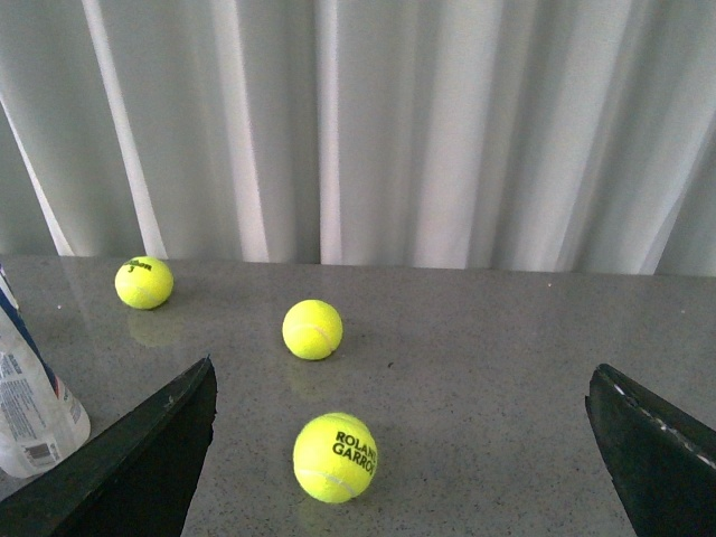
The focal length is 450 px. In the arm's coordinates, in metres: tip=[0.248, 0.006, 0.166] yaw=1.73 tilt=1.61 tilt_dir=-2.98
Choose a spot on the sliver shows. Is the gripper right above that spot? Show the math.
Sliver shows: at (29, 403)
Going straight down, the gripper lands: below the image
Gap right in the image ≈ -0.259 m
Gap up in the image ≈ 0.169 m
Image right, in the arm's axes = (cos(yaw), sin(yaw)) = (cos(1.73), sin(1.73)) = (-0.159, 0.987)
Image up, in the arm's axes = (-sin(yaw), cos(yaw)) = (-0.987, -0.159)
Move = gap right × image right + gap up × image up = -0.259 × (-0.159, 0.987) + 0.169 × (-0.987, -0.159) = (-0.126, -0.283) m
Target = tip + move = (0.248, 0.006) + (-0.126, -0.283) = (0.122, -0.277) m
Length of the move = √((-0.126)² + (-0.283)²) = 0.310 m
Lined up (within 0.02 m)? 0.310 ≥ 0.02, so no
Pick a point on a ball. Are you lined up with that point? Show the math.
Ball: at (335, 457)
Going straight down, the gripper lands: below the image
Gap right in the image ≈ -0.030 m
Gap up in the image ≈ 0.150 m
Image right, in the arm's axes = (cos(yaw), sin(yaw)) = (cos(1.73), sin(1.73)) = (-0.159, 0.987)
Image up, in the arm's axes = (-sin(yaw), cos(yaw)) = (-0.987, -0.159)
Move = gap right × image right + gap up × image up = -0.030 × (-0.159, 0.987) + 0.150 × (-0.987, -0.159) = (-0.143, -0.053) m
Target = tip + move = (0.248, 0.006) + (-0.143, -0.053) = (0.105, -0.047) m
Length of the move = √((-0.143)² + (-0.053)²) = 0.153 m
Lined up (within 0.02 m)? 0.153 ≥ 0.02, so no
